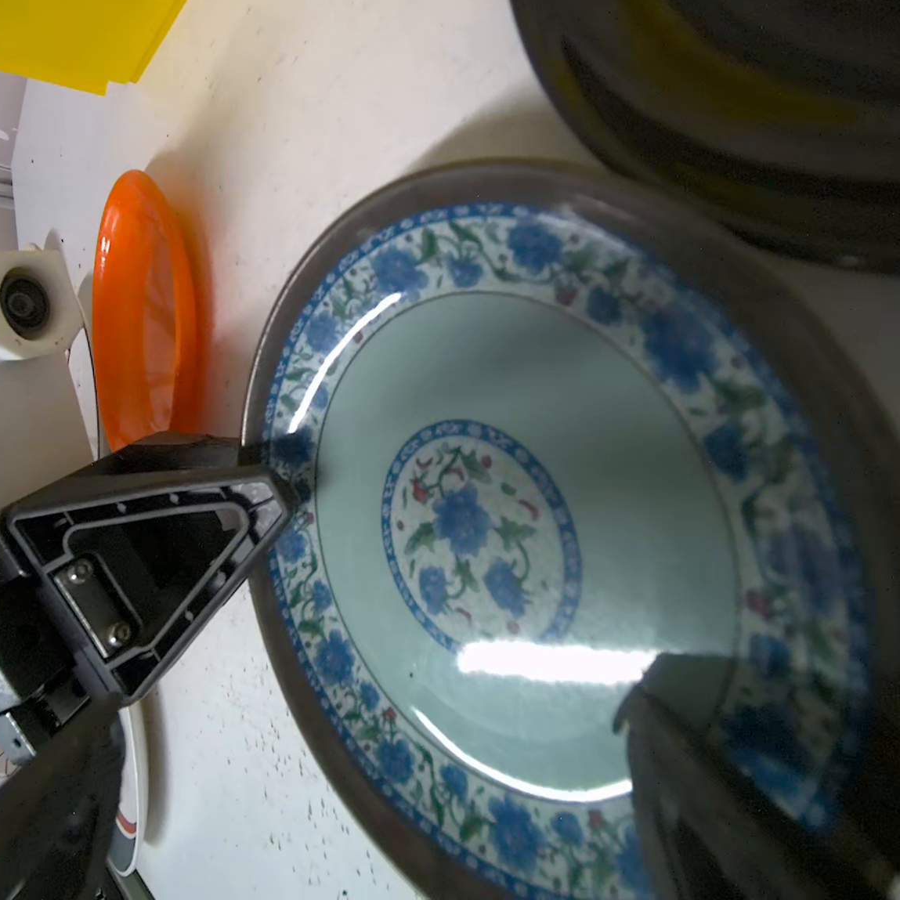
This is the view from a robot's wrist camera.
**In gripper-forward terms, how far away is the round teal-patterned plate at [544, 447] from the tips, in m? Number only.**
0.032

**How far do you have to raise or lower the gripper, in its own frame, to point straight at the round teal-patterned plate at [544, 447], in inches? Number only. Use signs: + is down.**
-1.4

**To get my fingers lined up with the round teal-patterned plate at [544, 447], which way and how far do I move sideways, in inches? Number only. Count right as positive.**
+1.3

